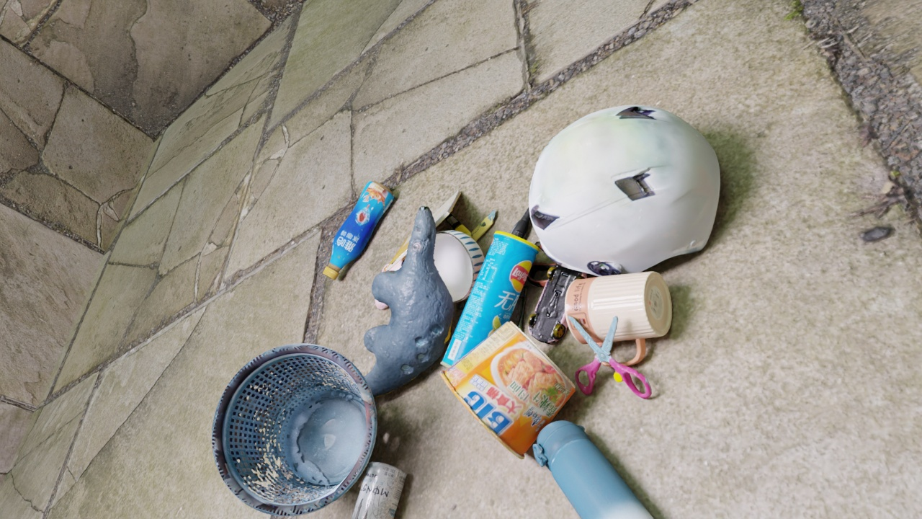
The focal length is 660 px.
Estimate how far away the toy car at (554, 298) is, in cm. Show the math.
Opposite edges: (565, 268), (542, 342)
Actual span ≈ 10.8 cm
Apparent span = √((565 − 542)² + (342 − 268)²) = 77 px
Depth = focal length × actual span ÷ apparent span = 660 × 10.8 ÷ 77 = 92.6 cm
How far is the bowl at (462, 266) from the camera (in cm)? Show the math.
Opposite edges: (456, 230), (456, 302)
Actual span ≈ 11.6 cm
Apparent span = 302 − 230 = 72 px
Depth = focal length × actual span ÷ apparent span = 660 × 11.6 ÷ 72 = 106.3 cm
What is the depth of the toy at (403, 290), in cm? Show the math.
Opposite edges: (426, 207), (399, 387)
Actual span ≈ 28.7 cm
Apparent span = √((426 − 399)² + (387 − 207)²) = 182 px
Depth = focal length × actual span ÷ apparent span = 660 × 28.7 ÷ 182 = 104.1 cm
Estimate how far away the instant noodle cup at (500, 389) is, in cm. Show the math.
Opposite edges: (443, 370), (524, 457)
Actual span ≈ 14.9 cm
Apparent span = √((524 − 443)² + (457 − 370)²) = 119 px
Depth = focal length × actual span ÷ apparent span = 660 × 14.9 ÷ 119 = 82.6 cm
